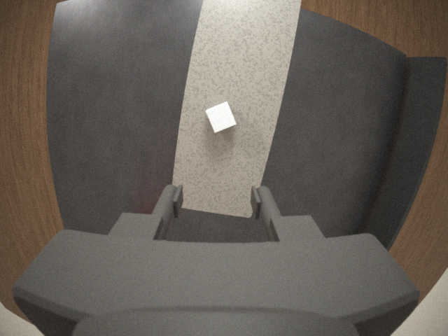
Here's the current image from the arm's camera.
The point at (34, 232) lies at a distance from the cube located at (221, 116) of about 2.315 m.
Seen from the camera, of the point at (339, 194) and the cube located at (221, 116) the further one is the point at (339, 194).
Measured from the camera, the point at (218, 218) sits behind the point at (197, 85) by 0.113 m.
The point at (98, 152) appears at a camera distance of 0.461 m.
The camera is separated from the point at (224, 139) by 0.460 m.
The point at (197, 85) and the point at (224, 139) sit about 0.128 m from each other.
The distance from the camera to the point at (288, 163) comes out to 0.485 m.
